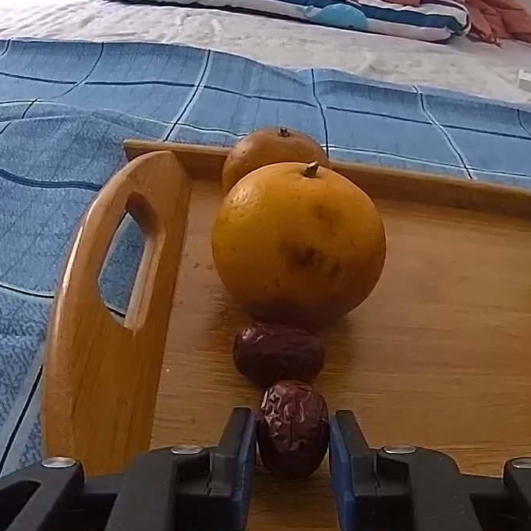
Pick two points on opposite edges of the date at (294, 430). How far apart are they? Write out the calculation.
Actual size ≈ 2.7 cm
Edges: (294, 381), (294, 478)
Size in the image = 478 - 381 = 97 px
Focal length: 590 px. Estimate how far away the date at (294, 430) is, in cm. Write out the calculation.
Distance from the camera = focal length * actual size / size in the image = 590 * 2.7 / 97 = 16.4 cm
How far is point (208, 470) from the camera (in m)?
0.102
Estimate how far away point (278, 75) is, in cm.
55.6
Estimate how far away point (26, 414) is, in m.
0.176
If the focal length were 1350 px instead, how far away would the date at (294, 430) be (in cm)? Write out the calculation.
Distance from the camera = focal length * actual size / size in the image = 1350 * 2.7 / 97 = 37.6 cm
